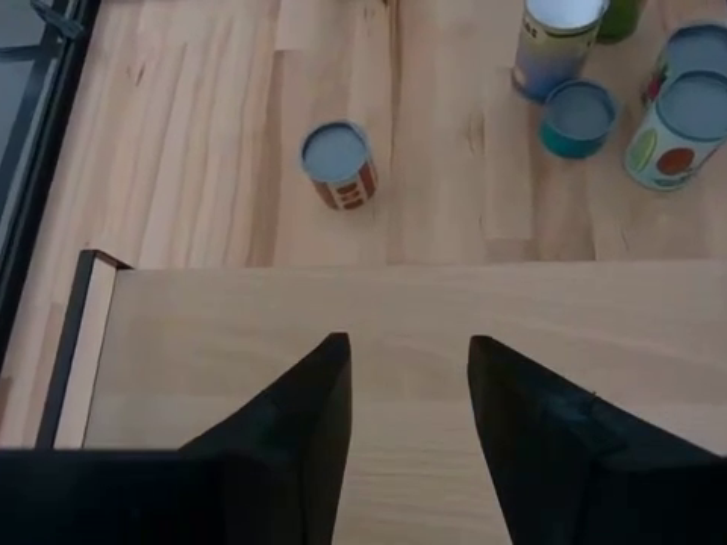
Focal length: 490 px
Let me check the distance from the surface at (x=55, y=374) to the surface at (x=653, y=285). 34.4 cm
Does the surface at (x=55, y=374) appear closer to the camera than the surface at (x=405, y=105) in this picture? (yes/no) yes
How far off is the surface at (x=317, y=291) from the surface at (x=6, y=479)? 27.1 cm
